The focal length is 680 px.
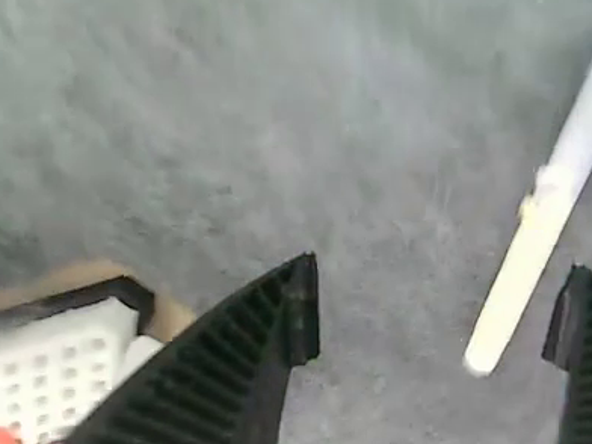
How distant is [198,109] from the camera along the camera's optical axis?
0.673 ft

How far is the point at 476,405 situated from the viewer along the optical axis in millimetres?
249

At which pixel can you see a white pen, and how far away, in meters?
(579,156), 0.194 meters

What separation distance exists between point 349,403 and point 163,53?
0.140 meters

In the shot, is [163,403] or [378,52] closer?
[163,403]

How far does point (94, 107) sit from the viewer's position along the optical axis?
8.23 inches

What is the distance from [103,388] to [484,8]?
0.173m

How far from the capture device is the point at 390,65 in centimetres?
19.1

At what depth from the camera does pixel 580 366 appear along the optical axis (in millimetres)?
98

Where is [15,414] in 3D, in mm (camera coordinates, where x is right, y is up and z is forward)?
(-94, -65, 251)

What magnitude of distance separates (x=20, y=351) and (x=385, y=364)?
0.397 ft

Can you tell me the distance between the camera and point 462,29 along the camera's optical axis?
18.4 cm

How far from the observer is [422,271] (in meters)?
0.222

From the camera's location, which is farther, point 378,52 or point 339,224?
point 339,224

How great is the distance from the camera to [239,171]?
0.214 metres

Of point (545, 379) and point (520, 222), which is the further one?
point (545, 379)

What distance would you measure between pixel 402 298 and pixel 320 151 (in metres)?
0.059

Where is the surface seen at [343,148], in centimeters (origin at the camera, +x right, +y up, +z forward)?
(1.4, 2.2, 20.5)
